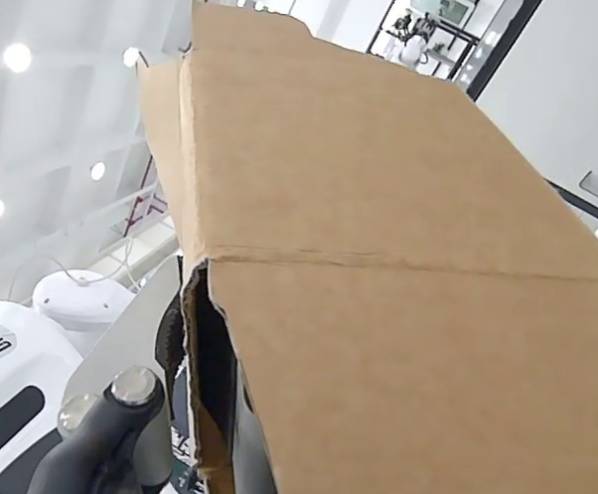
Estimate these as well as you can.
- pixel x=593, y=111 distance from viewpoint: 88 cm.
- range to pixel x=28, y=267: 520 cm.
- Euclidean pixel x=89, y=399–pixel x=351, y=3: 742 cm.
- spatial distance pixel x=593, y=111 to pixel x=28, y=267: 572 cm.
